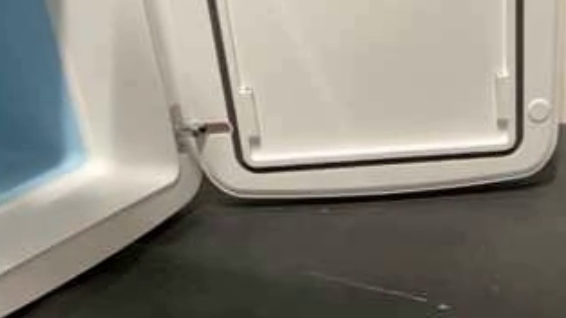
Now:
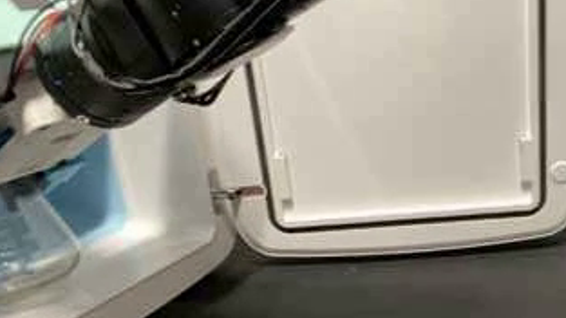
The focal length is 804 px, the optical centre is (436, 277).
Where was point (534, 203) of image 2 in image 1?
[510, 143]
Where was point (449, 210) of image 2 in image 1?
[423, 149]
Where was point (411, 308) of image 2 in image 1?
[384, 249]
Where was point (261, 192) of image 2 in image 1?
[227, 129]
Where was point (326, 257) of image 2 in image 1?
[296, 198]
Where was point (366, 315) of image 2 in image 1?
[337, 256]
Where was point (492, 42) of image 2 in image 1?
out of view
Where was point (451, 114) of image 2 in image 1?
[425, 48]
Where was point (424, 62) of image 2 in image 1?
out of view
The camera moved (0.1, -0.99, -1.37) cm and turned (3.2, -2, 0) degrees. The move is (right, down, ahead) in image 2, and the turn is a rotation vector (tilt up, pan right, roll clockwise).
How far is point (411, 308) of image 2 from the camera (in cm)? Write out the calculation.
Same point in image 1: (384, 249)
Lens distortion: small
Corrected for the turn = (384, 249) rotated by (-3.2, 2, 0) degrees = (412, 294)
Parallax in y = 294 - 308 = -14 px
Pixels from centre = 294 - 277 = 17 px
Depth = (focal length * move down - pixels from centre * move ahead) / parallax = (804 * (-0.99) - 17 * (-1.37)) / (-14) = (-795.96 - (-23.29)) / (-14) = -772.67 / (-14) = 55.2 cm
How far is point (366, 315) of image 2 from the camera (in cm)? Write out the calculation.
Same point in image 1: (337, 256)
Lens distortion: small
Corrected for the turn = (337, 256) rotated by (-3.2, 2, 0) degrees = (365, 301)
Parallax in y = 301 - 315 = -14 px
Pixels from centre = 301 - 277 = 24 px
Depth = (focal length * move down - pixels from centre * move ahead) / parallax = (804 * (-0.99) - 24 * (-1.37)) / (-14) = (-795.96 - (-32.88)) / (-14) = -763.08 / (-14) = 54.5 cm
